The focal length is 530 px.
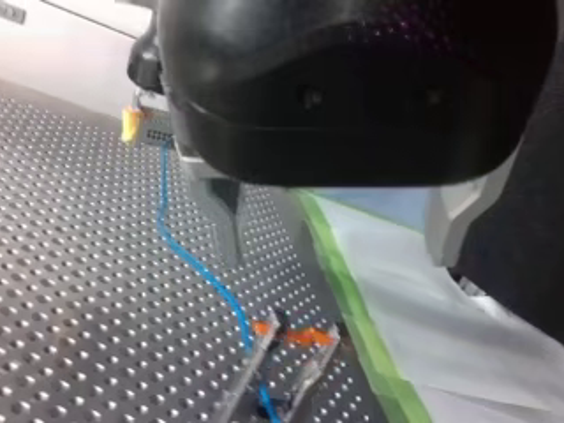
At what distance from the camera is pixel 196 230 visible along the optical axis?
58.2cm

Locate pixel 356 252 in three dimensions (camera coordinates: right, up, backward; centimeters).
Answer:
(10.2, -5.6, -72.3)

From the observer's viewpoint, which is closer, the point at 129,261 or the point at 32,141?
the point at 129,261

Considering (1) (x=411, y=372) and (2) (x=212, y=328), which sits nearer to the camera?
(2) (x=212, y=328)

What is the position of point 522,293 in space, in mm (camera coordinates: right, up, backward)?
(368, -125, -808)

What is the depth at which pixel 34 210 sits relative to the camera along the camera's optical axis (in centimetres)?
48.6

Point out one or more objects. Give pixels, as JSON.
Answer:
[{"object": "blue cable", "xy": [163, 192]}, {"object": "forked clip", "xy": [312, 362]}]

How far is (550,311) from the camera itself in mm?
781

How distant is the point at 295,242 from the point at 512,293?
1.263 ft

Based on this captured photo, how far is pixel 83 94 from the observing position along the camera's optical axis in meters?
1.157

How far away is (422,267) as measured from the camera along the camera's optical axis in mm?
816

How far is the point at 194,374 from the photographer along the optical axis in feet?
1.272

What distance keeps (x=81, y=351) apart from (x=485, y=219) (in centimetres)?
67.9

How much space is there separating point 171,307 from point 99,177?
8.61 inches

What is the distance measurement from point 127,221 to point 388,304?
0.312 meters

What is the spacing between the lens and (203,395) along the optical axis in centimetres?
37.3

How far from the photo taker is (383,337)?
551 millimetres

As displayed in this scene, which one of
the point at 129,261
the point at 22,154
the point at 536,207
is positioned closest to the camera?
the point at 129,261
